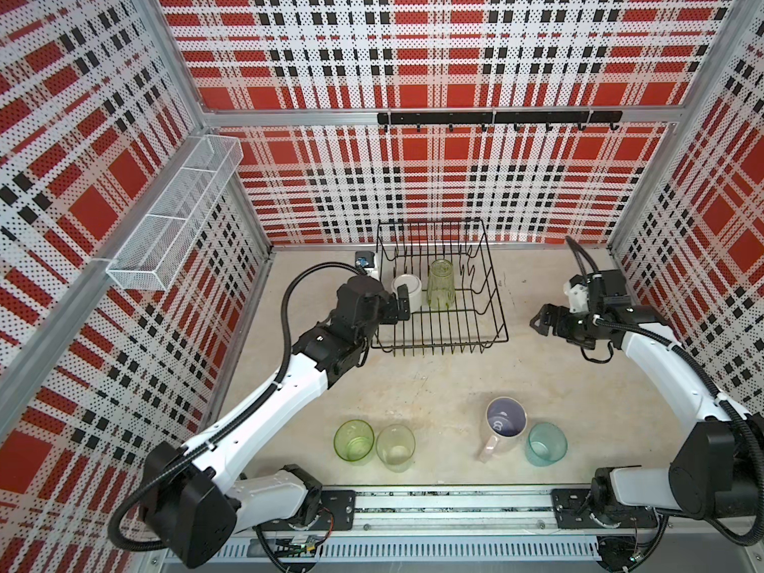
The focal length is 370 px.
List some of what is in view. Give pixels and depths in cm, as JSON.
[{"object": "green glass cup", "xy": [354, 440], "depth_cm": 83.1}, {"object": "pale green glass cup", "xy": [395, 438], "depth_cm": 73.9}]
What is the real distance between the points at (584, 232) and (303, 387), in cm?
106.6
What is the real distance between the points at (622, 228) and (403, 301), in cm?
85.3
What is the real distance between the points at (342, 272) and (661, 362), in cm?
51.4
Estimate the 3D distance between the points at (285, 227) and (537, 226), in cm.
84.2
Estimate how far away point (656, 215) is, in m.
1.07
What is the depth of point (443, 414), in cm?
88.5
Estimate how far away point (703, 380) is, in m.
0.47
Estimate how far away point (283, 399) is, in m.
0.48
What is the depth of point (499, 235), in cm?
128.3
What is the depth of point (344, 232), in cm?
126.0
